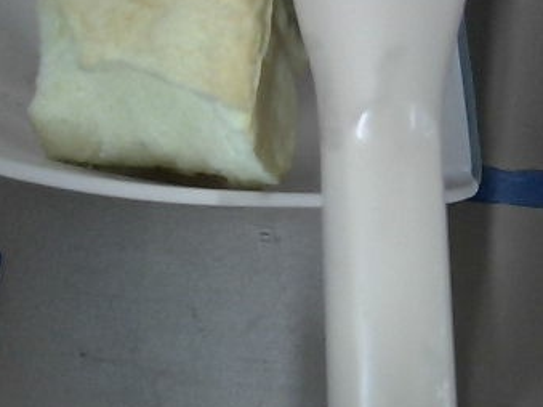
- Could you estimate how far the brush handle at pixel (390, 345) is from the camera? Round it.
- The depth is 13 cm.
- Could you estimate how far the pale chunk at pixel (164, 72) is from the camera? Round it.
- The depth is 17 cm.
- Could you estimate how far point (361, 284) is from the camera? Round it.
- The depth is 14 cm.
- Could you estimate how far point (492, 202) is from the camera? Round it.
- The depth is 20 cm.
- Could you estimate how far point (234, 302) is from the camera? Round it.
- The depth is 21 cm.
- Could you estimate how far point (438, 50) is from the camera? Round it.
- The depth is 14 cm.
